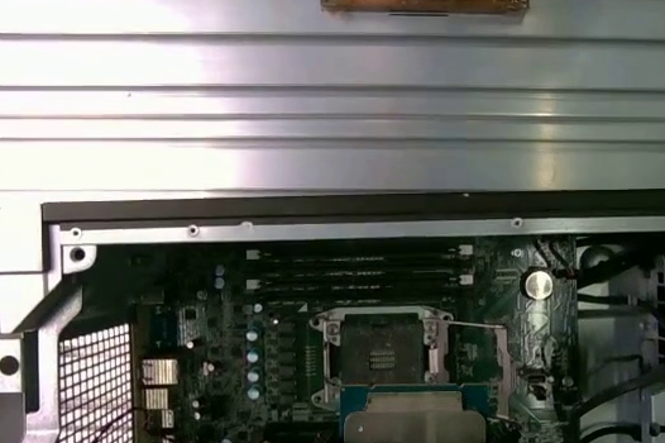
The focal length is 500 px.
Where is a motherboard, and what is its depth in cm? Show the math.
Location: (266, 325)
Endpoints: (144, 377), (576, 361)
Span in pixels = sqrt((576 - 144)^2 + (377 - 361)^2) = 432 px
Physical span: about 30.1 cm
Depth = focal length * physical span / span in pixels = 500 * 30.1 / 432 = 34.8 cm
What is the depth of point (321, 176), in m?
0.384
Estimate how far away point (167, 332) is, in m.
0.355
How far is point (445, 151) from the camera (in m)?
0.386
